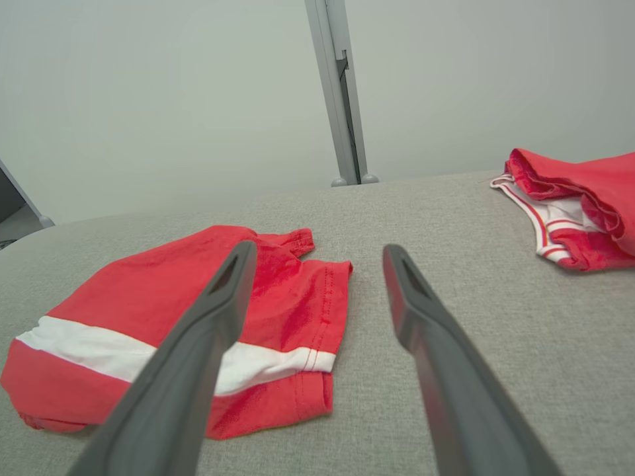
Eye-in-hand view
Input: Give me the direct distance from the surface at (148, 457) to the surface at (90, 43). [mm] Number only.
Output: 888
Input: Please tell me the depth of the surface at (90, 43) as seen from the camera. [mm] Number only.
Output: 671
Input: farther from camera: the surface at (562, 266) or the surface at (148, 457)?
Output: surface at (562, 266)
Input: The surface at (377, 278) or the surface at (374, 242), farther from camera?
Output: surface at (374, 242)
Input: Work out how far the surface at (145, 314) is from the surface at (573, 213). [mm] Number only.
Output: 349
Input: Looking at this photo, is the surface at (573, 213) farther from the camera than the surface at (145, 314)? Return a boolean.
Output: true
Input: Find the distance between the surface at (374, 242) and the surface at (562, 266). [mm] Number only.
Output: 152
